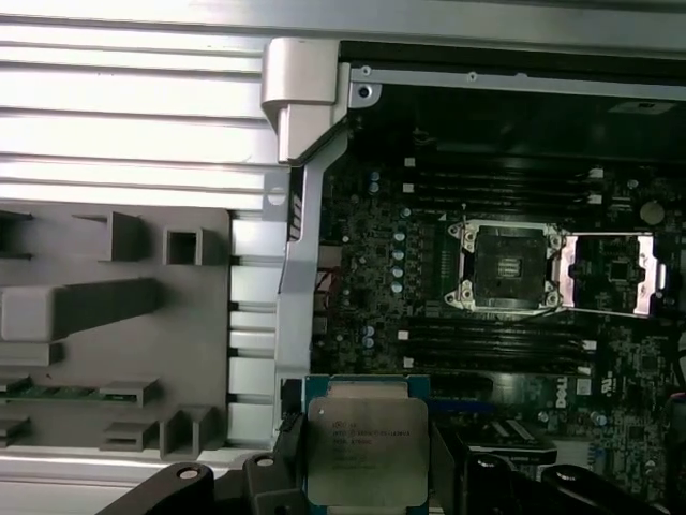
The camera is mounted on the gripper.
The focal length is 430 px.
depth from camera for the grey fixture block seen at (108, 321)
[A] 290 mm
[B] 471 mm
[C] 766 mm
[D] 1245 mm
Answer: A
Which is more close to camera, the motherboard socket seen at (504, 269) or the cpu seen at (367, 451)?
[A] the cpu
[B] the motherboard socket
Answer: A
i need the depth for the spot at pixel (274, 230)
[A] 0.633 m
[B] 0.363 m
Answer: B
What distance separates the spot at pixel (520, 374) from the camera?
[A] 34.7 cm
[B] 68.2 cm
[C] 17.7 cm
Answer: A
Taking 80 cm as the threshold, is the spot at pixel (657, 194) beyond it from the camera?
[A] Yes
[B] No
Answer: B
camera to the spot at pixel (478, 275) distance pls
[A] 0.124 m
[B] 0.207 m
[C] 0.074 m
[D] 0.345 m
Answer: D
